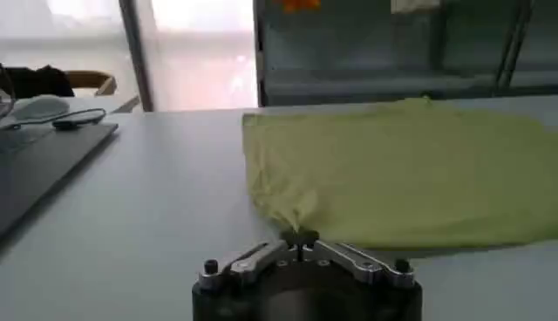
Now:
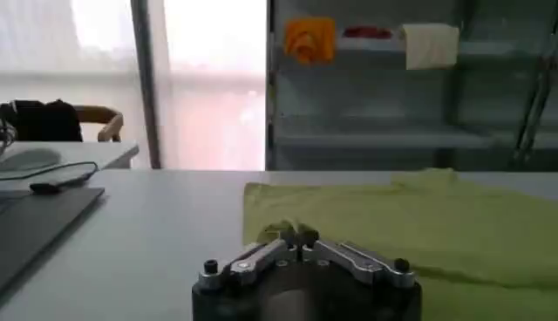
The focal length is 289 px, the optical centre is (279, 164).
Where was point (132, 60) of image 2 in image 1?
[116, 25]
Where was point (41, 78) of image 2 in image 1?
[24, 44]
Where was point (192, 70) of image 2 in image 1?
[179, 28]
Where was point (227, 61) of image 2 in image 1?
[214, 17]
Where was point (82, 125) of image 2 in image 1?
[74, 90]
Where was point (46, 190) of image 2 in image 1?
[67, 127]
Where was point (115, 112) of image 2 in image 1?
[106, 75]
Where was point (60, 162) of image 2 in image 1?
[69, 111]
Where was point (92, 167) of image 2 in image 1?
[101, 112]
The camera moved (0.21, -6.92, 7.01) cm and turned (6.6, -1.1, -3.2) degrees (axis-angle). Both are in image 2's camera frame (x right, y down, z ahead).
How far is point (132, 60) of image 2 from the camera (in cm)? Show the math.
Match in image 1: (116, 25)
Lens distortion: small
Without the rotation = (116, 25) rotated by (-6.6, 1.1, 3.2) degrees = (137, 57)
Parallax in x = 137 − 132 = 5 px, too small to triangulate
Depth ≈ 160.0 cm
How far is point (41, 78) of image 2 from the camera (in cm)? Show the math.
Match in image 1: (24, 44)
Lens distortion: small
Without the rotation = (24, 44) rotated by (-6.6, 1.1, 3.2) degrees = (50, 70)
Parallax in x = 50 − 41 = 9 px, too small to triangulate
Depth ≈ 162.8 cm
